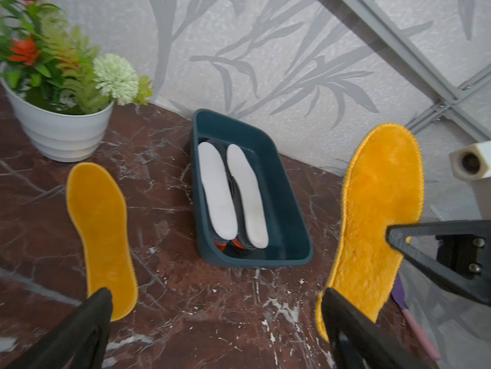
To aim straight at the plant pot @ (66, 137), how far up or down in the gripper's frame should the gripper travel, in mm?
Up: 8 mm
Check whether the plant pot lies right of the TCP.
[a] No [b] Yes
a
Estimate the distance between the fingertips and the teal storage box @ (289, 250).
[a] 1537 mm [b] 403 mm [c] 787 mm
b
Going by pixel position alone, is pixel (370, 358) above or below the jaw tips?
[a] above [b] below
b
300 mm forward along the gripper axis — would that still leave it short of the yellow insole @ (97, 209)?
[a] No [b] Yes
a
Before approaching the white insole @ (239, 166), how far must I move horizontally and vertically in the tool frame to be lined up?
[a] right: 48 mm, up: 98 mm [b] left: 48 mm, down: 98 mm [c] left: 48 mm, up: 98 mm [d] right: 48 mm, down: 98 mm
d
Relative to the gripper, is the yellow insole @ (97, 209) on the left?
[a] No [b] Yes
b
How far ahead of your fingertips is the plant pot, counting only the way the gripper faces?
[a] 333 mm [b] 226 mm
b
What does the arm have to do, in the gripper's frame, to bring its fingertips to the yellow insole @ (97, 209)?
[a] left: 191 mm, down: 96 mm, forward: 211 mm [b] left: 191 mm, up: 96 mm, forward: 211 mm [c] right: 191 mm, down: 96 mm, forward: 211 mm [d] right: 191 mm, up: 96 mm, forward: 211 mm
a
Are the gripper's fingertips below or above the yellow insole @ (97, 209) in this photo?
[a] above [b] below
b
